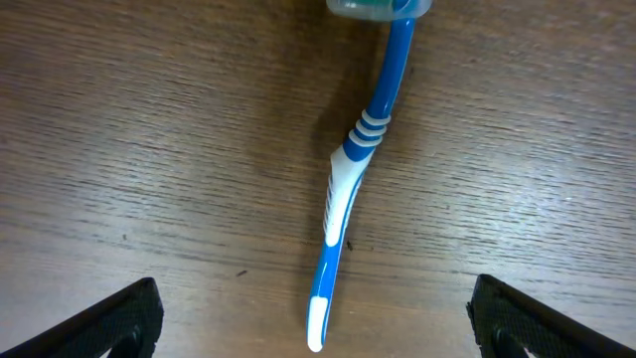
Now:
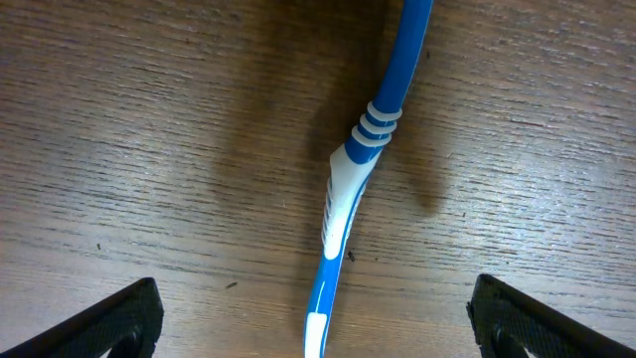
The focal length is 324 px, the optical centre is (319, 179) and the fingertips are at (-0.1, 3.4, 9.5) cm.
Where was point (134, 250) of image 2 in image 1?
[156, 240]
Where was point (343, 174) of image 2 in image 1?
[341, 171]
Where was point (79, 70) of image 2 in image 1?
[120, 82]
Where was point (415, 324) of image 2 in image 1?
[409, 311]
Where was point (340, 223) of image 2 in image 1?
[340, 213]
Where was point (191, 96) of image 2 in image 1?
[213, 105]
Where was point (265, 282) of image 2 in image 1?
[273, 271]
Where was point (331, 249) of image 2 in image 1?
[331, 238]
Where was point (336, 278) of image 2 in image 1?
[336, 265]
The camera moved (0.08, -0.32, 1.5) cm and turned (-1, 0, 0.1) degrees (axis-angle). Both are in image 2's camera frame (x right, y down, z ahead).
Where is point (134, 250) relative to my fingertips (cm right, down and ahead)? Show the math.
In image 1: (156, 240)
Lens distortion: small
With the camera's turn undone = (156, 240) rotated by (1, 0, -0.1) degrees = (157, 234)
Shift in x = 157 − 134 = 23 px
Pixels from centre = 157 − 319 = -162 px
Depth = (focal length × move right − pixels from centre × move ahead) / shift = (324 × 0.08 − (-162) × 1.5) / 23 = (25.92 − (-243)) / 23 = 268.92 / 23 = 11.7 cm
Right of the camera = (x − centre x) × depth / focal length = (134 − 319) × 11.7 / 324 = -6.7 cm
Down from the camera = (y − centre y) × depth / focal length = (250 − 179) × 11.7 / 324 = 2.6 cm
Offset = (right, down, depth) − fingertips = (-6.7, 2.6, 11.7) − (-0.1, 3.4, 9.5) = (-6.6, -0.8, 2.2) cm
Between the fingers? no
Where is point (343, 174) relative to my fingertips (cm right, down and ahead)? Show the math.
In image 1: (341, 171)
Lens distortion: small
With the camera's turn undone = (341, 171) rotated by (1, 0, -0.1) degrees = (341, 165)
Shift in y = 165 − 174 = -9 px, too small to triangulate
Depth by eye ≈ 8.1 cm
Right of the camera = (x − centre x) × depth / focal length = (343 − 319) × 8.1 / 324 = 0.6 cm
Down from the camera = (y − centre y) × depth / focal length = (174 − 179) × 8.1 / 324 = -0.1 cm
Offset = (right, down, depth) − fingertips = (0.6, -0.1, 8.1) − (-0.1, 3.4, 9.5) = (0.7, -3.5, -1.4) cm
Between the fingers? no
